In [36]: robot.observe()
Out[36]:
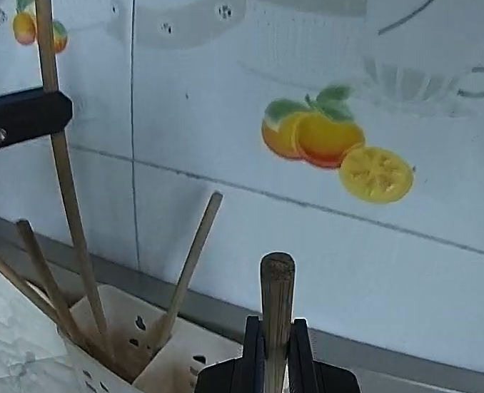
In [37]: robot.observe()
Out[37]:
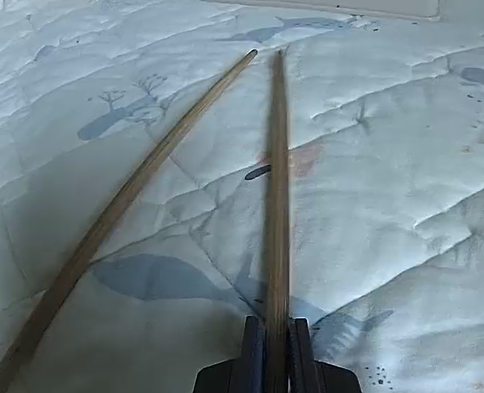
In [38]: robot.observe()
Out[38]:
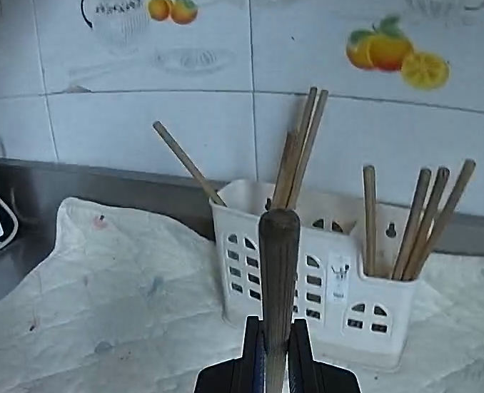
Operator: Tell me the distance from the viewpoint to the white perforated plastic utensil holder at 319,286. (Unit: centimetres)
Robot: 36.6 cm
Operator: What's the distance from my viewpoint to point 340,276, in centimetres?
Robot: 35.1 cm
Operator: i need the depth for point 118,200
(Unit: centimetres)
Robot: 57.7 cm
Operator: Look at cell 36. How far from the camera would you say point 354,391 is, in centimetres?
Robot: 8.9 cm
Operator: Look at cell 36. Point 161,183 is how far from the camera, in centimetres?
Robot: 32.6 cm
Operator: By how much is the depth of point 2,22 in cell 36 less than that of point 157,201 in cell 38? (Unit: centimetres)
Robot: 23.2 cm
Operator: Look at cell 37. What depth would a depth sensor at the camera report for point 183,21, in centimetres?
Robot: 30.7 cm
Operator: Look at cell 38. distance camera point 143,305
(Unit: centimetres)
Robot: 48.9 cm
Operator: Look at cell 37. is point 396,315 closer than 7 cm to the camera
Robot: No
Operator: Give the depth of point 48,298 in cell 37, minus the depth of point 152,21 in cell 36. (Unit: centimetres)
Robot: -12.6 cm
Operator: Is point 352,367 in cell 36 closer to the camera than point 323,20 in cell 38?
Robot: Yes
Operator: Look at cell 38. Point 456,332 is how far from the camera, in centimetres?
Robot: 40.5 cm
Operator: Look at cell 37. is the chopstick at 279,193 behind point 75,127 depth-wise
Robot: No
